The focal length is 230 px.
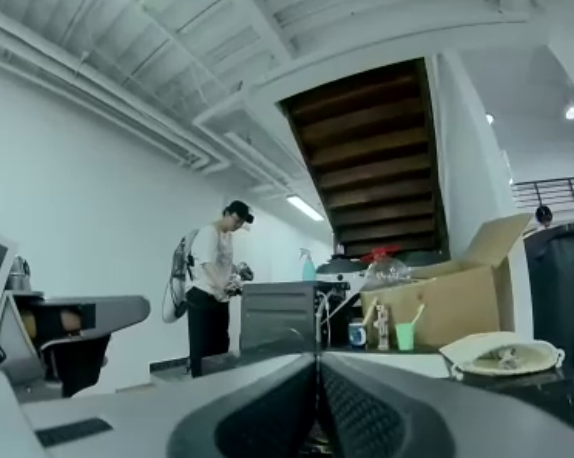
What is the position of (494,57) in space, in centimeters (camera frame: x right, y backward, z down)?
(261.1, -194.2, -231.4)

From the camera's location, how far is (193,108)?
2244mm

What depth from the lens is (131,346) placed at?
72.18 inches

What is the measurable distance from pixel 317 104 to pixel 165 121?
53.98 inches

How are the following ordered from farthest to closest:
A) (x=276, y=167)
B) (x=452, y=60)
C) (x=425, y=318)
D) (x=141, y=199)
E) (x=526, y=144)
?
(x=526, y=144)
(x=276, y=167)
(x=141, y=199)
(x=452, y=60)
(x=425, y=318)

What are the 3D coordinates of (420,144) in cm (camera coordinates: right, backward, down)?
(121.0, -187.4, -80.1)

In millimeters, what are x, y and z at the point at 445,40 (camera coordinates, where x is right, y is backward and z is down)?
(1020, -1116, -1303)

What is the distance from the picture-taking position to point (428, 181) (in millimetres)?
2110

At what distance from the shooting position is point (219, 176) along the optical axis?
3.130 meters

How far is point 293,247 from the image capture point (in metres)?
4.383

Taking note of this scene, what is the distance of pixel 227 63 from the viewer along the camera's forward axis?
175.4 cm

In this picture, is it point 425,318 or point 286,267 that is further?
point 286,267

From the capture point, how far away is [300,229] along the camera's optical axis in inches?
182.68

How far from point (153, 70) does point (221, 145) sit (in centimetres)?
104.2

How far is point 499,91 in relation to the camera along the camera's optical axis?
2.433 metres

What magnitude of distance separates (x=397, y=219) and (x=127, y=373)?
10.672ft

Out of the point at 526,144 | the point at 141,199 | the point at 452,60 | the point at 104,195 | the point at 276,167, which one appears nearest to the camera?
the point at 452,60

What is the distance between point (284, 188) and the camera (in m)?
3.392

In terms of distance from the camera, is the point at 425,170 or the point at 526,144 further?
the point at 526,144

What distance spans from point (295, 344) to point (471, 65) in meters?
3.843

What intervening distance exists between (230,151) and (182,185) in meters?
0.679

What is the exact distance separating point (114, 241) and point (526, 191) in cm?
802.8

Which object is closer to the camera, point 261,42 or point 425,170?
point 261,42
